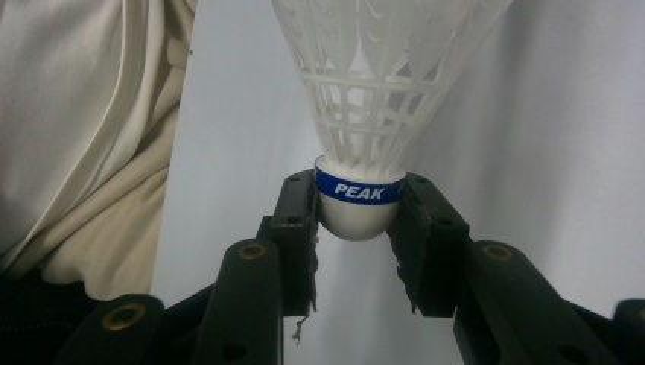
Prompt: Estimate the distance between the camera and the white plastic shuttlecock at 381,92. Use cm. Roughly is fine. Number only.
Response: 6

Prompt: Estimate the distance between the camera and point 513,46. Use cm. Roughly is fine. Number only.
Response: 18

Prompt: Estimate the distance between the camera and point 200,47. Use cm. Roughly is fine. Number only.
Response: 18

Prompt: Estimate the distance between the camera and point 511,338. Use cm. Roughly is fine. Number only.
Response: 5

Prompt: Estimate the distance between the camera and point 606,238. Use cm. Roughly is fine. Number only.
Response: 18

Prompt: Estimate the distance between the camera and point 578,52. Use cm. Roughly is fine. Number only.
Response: 18

